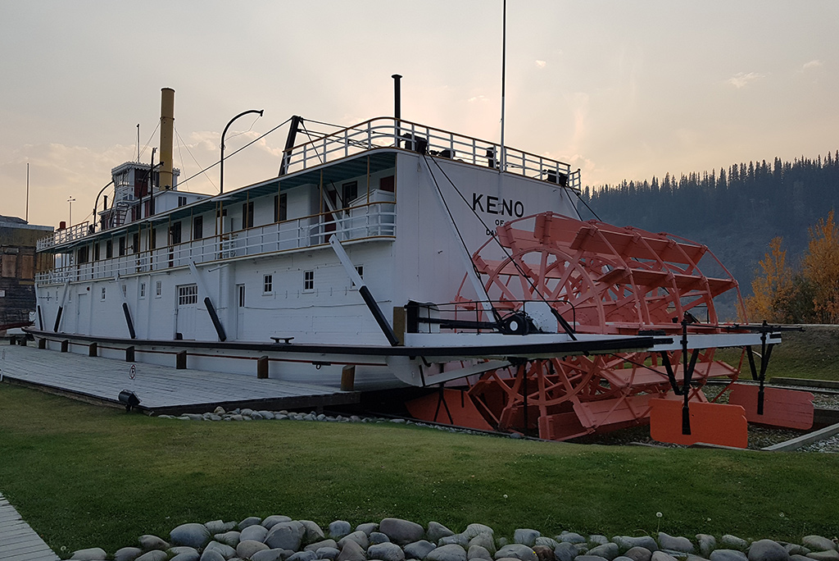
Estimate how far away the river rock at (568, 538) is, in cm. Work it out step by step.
Opposite edges: (556, 536), (585, 539)
Physical size: about 20.1 cm
Apparent size = sqrt((585 - 556)^2 + (539 - 536)^2) = 29 px
Focal length: about 670 px
Depth = focal length * physical size / apparent size = 670 * 20.1 / 29 = 464.4 cm
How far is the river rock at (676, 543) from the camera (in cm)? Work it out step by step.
Opposite edges: (657, 540), (694, 548)
Physical size: about 25.1 cm
Apparent size = sqrt((694 - 657)^2 + (548 - 540)^2) = 38 px
Depth = focal length * physical size / apparent size = 670 * 25.1 / 38 = 442.6 cm
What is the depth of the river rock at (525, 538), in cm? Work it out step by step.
Opposite edges: (514, 530), (539, 536)
Physical size: about 17.3 cm
Apparent size = sqrt((539 - 514)^2 + (536 - 530)^2) = 26 px
Depth = focal length * physical size / apparent size = 670 * 17.3 / 26 = 445.8 cm
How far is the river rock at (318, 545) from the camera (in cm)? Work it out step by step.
Opposite edges: (303, 549), (337, 545)
Physical size: about 22.3 cm
Apparent size = sqrt((337 - 303)^2 + (549 - 545)^2) = 34 px
Depth = focal length * physical size / apparent size = 670 * 22.3 / 34 = 439.4 cm
